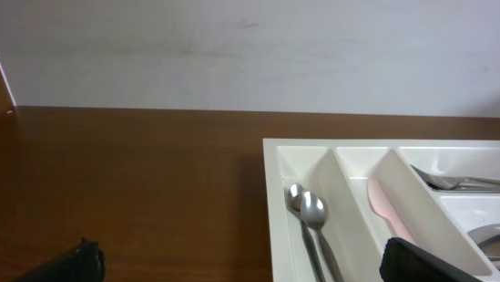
What direction, left or right, puts the gripper in line with the fork near (443, 182)? -> right
4.5 in forward along the gripper axis — would that still leave it short of the fork near (443, 182)? (yes/no) -> Yes.
